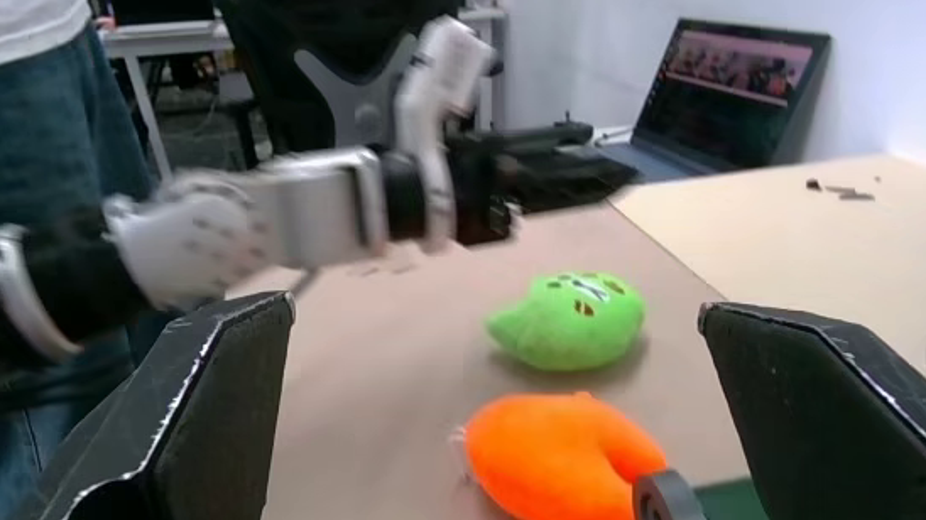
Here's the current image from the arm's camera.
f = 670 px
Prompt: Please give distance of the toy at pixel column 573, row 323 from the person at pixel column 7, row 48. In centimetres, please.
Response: 53.7 centimetres or so.

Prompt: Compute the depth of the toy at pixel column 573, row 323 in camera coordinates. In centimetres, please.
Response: Close to 41.3 centimetres.

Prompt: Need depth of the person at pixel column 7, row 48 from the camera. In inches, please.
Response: It's about 22.7 inches away.

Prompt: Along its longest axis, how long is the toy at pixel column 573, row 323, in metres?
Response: It's about 0.102 metres long.

